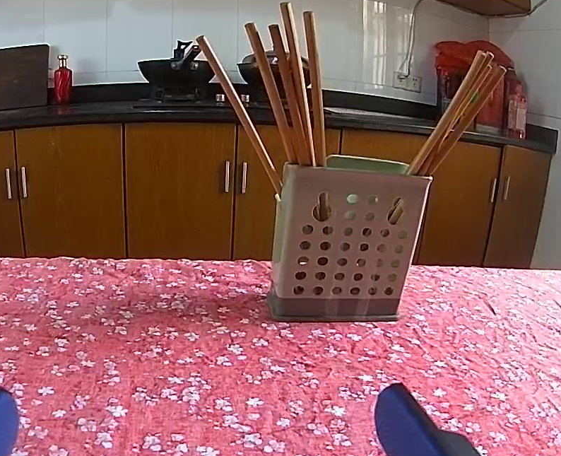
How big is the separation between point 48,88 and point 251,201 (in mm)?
1088

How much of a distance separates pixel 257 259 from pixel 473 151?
3.403 ft

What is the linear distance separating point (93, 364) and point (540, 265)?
224.1cm

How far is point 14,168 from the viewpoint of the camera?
4.228 feet

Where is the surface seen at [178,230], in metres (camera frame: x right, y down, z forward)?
(-0.363, 0.006, 1.521)

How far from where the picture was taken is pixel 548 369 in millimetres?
351

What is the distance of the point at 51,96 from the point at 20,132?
0.56m

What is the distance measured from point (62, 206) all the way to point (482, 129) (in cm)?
192.3

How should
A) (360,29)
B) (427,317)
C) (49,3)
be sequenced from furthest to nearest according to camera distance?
(360,29)
(49,3)
(427,317)

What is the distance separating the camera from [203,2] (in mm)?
1820

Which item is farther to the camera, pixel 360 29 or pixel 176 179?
pixel 360 29

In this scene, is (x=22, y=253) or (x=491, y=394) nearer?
(x=491, y=394)

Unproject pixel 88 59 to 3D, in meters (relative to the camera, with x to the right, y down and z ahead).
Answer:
(-0.842, -0.803, 1.755)

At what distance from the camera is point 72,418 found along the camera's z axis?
0.24 meters

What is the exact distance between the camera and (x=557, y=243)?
185.1cm

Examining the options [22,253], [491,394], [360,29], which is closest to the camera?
[491,394]

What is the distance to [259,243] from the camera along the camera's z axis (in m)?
1.62

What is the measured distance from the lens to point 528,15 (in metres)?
1.87

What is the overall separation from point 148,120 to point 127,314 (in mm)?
1134

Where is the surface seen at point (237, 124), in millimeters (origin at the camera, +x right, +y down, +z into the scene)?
(-141, -358, 1463)

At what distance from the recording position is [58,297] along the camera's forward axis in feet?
1.26

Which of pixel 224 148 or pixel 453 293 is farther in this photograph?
pixel 224 148

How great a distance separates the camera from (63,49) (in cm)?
170.7
